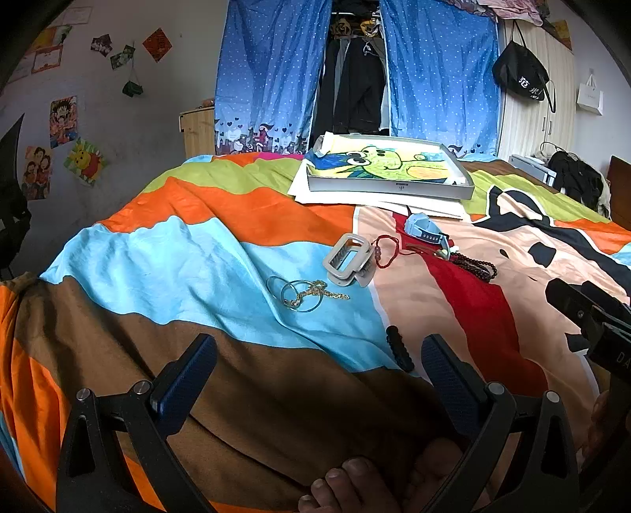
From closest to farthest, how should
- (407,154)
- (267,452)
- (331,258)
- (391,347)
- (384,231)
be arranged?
(267,452)
(391,347)
(331,258)
(384,231)
(407,154)

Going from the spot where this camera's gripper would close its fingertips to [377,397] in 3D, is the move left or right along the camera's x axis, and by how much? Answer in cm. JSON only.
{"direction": "right", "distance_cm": 4.8}

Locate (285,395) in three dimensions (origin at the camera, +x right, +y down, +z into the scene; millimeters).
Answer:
(-23, 96, 160)

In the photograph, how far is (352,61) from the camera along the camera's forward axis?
91.7 centimetres

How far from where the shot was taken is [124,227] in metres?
0.382

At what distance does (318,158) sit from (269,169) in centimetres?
13.0

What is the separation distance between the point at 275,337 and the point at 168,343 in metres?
0.094

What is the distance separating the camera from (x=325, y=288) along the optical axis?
0.919 ft

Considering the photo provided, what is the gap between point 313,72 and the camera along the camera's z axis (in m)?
0.942

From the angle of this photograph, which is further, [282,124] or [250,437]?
[282,124]

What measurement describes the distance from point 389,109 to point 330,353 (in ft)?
4.136

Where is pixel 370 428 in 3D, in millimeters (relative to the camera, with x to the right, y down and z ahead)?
(39, 119, 145)

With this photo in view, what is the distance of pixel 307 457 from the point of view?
4.97 inches

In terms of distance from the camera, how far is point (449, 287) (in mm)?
261

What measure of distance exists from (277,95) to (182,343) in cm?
132.5

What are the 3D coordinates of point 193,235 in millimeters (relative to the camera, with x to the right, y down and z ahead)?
(-177, -44, 313)

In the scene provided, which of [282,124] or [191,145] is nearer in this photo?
[282,124]

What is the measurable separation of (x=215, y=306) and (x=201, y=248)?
0.094m

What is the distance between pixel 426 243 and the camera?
1.281 feet

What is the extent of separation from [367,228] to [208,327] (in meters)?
0.308

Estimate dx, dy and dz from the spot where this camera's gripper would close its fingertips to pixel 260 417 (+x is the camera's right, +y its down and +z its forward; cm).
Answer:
(-3.9, 7.2, 1.3)

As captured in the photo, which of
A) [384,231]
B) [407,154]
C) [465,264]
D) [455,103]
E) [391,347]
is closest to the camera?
[391,347]

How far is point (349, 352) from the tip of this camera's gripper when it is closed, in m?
0.088

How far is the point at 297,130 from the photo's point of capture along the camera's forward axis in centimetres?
114.0

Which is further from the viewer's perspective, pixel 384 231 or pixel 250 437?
pixel 384 231

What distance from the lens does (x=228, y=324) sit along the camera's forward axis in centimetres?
19.2

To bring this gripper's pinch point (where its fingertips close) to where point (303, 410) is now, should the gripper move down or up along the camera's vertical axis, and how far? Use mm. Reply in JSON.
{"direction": "down", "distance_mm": 70}
